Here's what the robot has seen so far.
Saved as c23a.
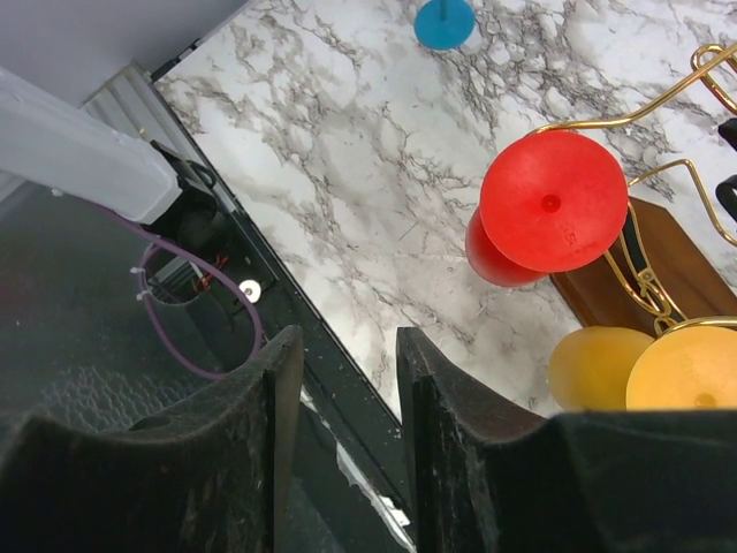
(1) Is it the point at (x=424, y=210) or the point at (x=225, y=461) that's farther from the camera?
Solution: point at (x=424, y=210)
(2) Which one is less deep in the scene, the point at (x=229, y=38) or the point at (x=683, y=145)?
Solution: point at (x=683, y=145)
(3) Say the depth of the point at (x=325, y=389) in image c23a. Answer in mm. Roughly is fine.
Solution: 505
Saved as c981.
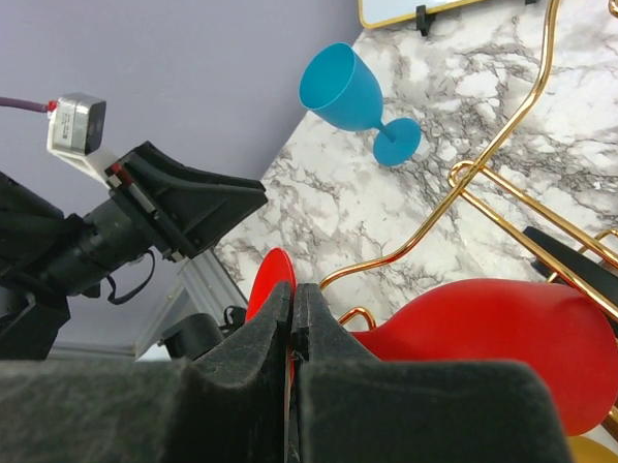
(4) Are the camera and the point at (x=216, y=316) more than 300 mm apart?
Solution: Yes.
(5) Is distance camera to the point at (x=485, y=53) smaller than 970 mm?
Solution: Yes.
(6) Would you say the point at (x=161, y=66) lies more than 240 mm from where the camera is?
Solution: Yes.
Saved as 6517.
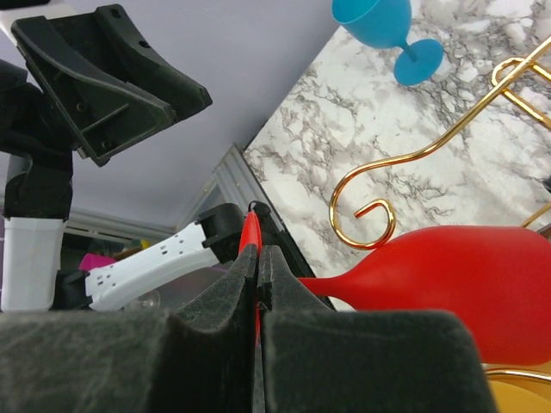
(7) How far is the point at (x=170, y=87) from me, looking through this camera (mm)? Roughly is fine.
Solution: 251
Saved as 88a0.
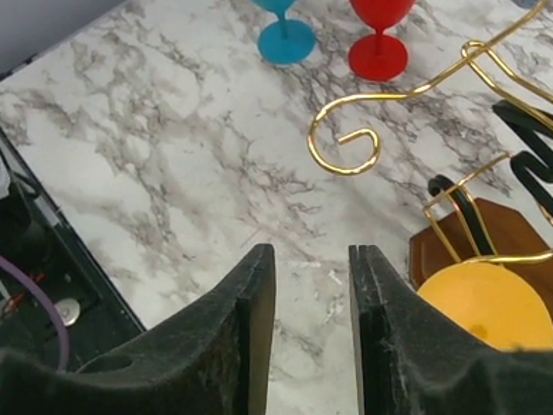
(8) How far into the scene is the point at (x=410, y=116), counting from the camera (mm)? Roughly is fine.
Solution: 640
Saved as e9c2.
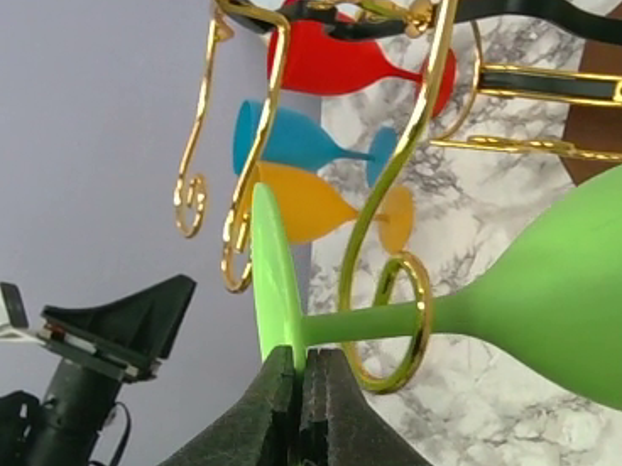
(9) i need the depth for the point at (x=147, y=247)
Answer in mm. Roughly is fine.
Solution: 903
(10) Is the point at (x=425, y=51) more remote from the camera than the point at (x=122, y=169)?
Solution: No.
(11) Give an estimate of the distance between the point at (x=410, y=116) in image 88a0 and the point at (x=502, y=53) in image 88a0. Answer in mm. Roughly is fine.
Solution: 151
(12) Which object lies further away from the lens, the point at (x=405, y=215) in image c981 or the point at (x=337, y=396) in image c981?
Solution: point at (x=405, y=215) in image c981
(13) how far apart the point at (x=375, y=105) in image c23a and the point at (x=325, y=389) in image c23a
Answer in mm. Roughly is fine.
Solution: 346
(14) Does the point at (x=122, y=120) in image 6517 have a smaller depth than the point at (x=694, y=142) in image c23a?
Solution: Yes.
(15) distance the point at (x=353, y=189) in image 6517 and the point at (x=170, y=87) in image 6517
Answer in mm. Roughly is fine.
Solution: 352
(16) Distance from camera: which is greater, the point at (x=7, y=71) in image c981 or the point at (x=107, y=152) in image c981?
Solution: point at (x=7, y=71) in image c981
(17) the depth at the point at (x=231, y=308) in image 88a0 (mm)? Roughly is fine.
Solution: 101
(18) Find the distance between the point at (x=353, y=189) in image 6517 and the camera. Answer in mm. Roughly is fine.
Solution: 535
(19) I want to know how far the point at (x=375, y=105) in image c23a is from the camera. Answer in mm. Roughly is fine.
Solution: 557
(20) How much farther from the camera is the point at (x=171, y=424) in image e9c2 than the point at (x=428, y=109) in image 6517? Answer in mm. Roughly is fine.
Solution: 411
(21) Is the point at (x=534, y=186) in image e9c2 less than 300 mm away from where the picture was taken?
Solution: No.
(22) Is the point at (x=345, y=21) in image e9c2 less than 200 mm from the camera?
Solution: No.
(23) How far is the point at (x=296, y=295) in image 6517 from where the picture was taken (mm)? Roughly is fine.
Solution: 89
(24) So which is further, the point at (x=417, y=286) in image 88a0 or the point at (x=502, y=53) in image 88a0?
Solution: point at (x=502, y=53) in image 88a0
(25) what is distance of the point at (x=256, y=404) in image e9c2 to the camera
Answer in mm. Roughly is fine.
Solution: 103
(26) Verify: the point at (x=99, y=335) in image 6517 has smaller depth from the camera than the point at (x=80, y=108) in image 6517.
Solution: Yes.
